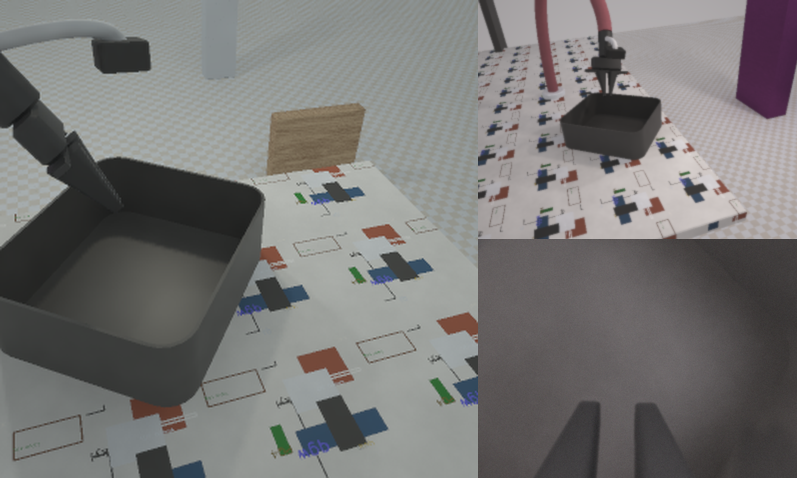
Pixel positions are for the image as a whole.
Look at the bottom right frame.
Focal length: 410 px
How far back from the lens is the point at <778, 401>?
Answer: 10.2in.
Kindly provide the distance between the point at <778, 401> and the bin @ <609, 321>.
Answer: About 4.6in.
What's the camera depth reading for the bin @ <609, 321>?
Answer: 9.4in from the camera.
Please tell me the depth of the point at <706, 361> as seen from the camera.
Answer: It's 10.1in away.
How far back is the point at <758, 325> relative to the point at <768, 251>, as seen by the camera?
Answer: Roughly 2.3in.
